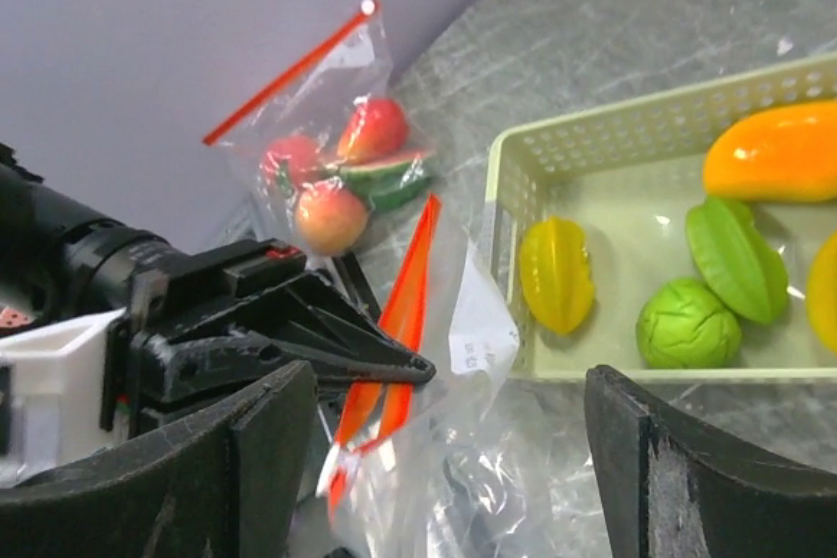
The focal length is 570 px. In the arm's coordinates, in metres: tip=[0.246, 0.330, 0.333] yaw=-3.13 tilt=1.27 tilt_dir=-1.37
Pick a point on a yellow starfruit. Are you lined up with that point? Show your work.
Yellow starfruit: at (558, 290)
Going straight down, the gripper lands at: (693, 452)
Error right in the image: about -0.078 m
Error up in the image: about 0.123 m
Image right, in the arm's axes = (cos(yaw), sin(yaw)) = (cos(-3.13), sin(-3.13)) = (-1.000, -0.012)
Image up, in the arm's axes = (-sin(yaw), cos(yaw)) = (0.012, -1.000)
Move = error right * image right + error up * image up = -0.078 * (-1.000, -0.012) + 0.123 * (0.012, -1.000) = (0.079, -0.122) m
Target = tip + move = (0.246, 0.330) + (0.079, -0.122) = (0.325, 0.208) m
Distance to move = sqrt(0.079^2 + (-0.122)^2) = 0.145 m
Lined up (within 0.02 m)? 0.145 >= 0.02, so no
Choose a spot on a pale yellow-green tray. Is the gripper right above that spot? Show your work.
Pale yellow-green tray: at (615, 167)
Going straight down, the gripper lands at: (693, 452)
Error right in the image: about -0.035 m
Error up in the image: about 0.243 m
Image right, in the arm's axes = (cos(yaw), sin(yaw)) = (cos(-3.13), sin(-3.13)) = (-1.000, -0.012)
Image up, in the arm's axes = (-sin(yaw), cos(yaw)) = (0.012, -1.000)
Move = error right * image right + error up * image up = -0.035 * (-1.000, -0.012) + 0.243 * (0.012, -1.000) = (0.038, -0.243) m
Target = tip + move = (0.246, 0.330) + (0.038, -0.243) = (0.284, 0.087) m
Distance to move = sqrt(0.038^2 + (-0.243)^2) = 0.246 m
Lined up (within 0.02 m)? 0.246 >= 0.02, so no
